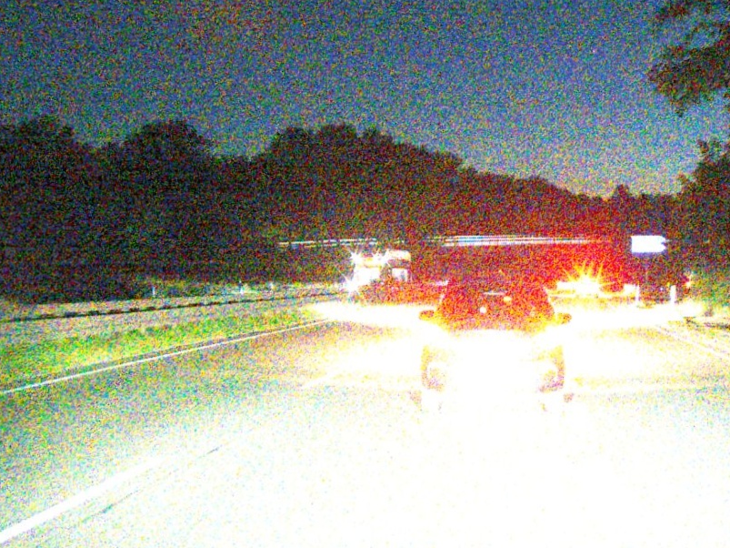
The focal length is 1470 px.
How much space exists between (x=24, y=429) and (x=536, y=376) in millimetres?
5160

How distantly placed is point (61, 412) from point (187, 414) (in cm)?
140

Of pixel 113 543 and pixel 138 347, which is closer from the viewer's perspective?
pixel 113 543

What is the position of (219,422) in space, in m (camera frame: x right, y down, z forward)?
(-1.51, 1.48, 15.66)

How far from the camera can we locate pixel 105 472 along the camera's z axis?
38.5ft

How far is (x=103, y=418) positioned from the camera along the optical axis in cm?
1621

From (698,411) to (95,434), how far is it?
700cm

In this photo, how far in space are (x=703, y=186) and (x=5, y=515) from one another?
5419 cm

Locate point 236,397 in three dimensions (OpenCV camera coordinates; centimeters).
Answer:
(-161, 149, 1897)

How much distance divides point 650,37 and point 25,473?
40418 millimetres

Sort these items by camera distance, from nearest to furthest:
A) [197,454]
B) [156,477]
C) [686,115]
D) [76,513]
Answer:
[76,513]
[156,477]
[197,454]
[686,115]

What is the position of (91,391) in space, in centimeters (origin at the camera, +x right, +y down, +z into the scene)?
(-353, 146, 1958)

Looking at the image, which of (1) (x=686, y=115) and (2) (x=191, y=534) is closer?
(2) (x=191, y=534)

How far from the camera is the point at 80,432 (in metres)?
14.7

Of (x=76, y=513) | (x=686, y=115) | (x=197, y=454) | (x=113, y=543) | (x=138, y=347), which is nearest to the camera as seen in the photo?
(x=113, y=543)

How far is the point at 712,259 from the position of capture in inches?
2401

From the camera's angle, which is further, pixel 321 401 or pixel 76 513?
pixel 321 401

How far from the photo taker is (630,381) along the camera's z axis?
72.5 feet

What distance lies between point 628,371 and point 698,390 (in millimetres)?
4526

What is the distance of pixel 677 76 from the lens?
48194 mm

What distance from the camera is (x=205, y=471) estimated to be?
11731mm

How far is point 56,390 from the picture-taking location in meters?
19.6

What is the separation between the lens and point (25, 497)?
10.4 meters
